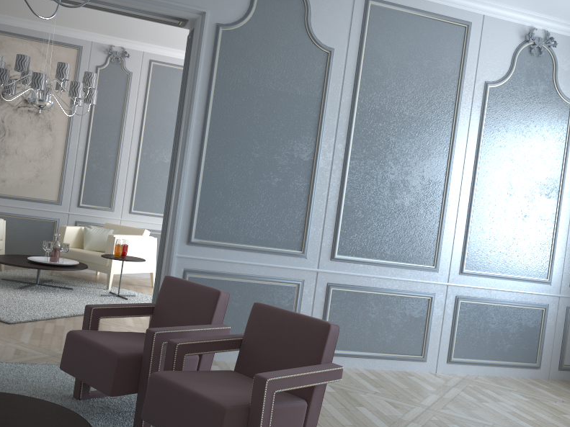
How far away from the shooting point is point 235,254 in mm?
4225

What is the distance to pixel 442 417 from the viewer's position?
143 inches

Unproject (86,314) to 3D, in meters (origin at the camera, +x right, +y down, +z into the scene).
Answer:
(-0.96, 0.49, 3.09)

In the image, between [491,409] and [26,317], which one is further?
[26,317]

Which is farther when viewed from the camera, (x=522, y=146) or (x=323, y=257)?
(x=522, y=146)

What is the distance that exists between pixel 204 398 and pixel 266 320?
1.89 feet

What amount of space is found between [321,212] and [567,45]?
2.38 meters

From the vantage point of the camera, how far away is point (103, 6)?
4090 millimetres

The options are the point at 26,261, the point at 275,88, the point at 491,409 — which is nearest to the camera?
the point at 491,409

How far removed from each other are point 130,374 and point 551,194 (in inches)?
142

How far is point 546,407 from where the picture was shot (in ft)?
13.7

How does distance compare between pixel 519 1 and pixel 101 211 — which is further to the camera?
pixel 101 211

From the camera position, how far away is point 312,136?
4343 mm

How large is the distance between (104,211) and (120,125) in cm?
102

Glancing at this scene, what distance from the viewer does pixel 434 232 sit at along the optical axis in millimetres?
4657

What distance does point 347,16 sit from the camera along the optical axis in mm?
4374

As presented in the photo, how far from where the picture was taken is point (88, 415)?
2.90m

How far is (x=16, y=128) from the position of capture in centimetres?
714

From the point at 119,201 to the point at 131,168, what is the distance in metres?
0.41

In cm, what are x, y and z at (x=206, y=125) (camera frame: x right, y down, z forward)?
(-51, -57, 411)

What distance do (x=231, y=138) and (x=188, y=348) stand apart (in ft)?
6.15

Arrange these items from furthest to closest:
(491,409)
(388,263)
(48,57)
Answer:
1. (48,57)
2. (388,263)
3. (491,409)

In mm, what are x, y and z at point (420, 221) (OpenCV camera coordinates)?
(977, 57, 4616)
